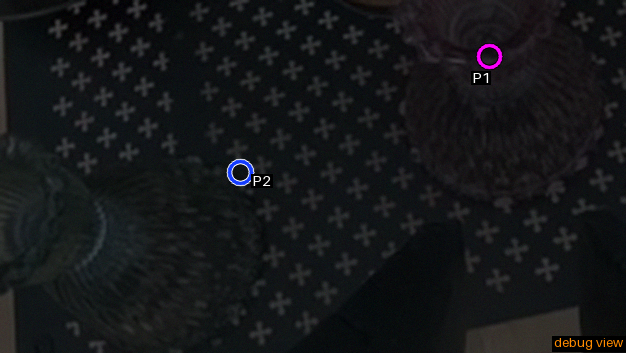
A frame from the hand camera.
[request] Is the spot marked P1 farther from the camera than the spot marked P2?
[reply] No
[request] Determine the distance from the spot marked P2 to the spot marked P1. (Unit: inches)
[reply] 5.1
